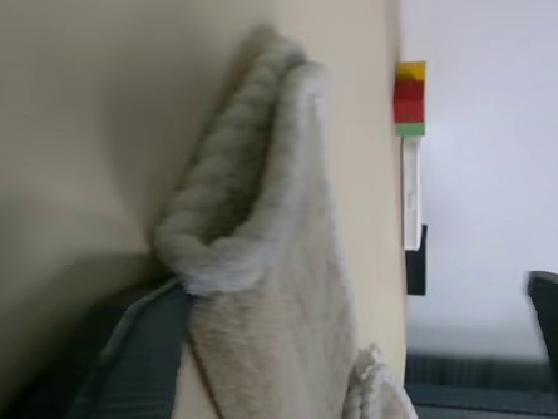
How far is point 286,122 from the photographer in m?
0.123

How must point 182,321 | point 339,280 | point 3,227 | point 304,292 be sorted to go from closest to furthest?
1. point 3,227
2. point 182,321
3. point 304,292
4. point 339,280

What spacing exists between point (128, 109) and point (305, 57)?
3.06 inches

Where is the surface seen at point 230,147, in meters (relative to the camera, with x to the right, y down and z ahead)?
(-0.010, -0.013, 0.109)

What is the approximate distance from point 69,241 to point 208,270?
1.01 inches

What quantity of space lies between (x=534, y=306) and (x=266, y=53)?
3.55 inches

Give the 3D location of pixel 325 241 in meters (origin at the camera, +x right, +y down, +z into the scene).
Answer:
(0.017, 0.012, 0.177)

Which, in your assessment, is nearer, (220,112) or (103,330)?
(103,330)

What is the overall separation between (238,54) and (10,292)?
8.5 cm

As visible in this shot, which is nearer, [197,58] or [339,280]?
[197,58]

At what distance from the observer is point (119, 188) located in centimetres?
8.5

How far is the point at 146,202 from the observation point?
91 millimetres

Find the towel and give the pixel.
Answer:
(279, 296)

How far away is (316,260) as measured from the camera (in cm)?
16.8

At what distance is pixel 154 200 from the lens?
93mm

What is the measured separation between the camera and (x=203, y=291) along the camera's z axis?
0.307 feet

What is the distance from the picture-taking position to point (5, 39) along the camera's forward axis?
6.7 cm

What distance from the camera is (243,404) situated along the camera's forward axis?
0.117 metres
